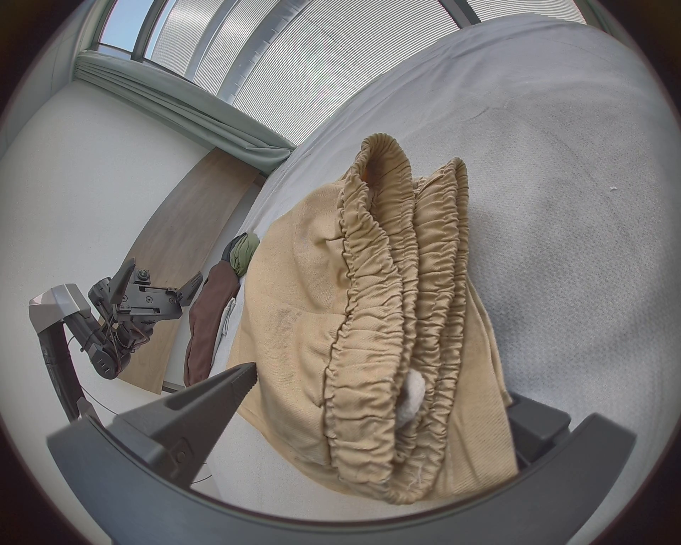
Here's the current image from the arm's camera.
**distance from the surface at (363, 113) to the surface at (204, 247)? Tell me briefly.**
Straight line: 970 mm.

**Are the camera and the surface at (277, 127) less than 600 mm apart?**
no

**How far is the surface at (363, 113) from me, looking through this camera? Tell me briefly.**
346 mm or so.

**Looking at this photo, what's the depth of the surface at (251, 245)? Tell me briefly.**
Depth: 438 mm.

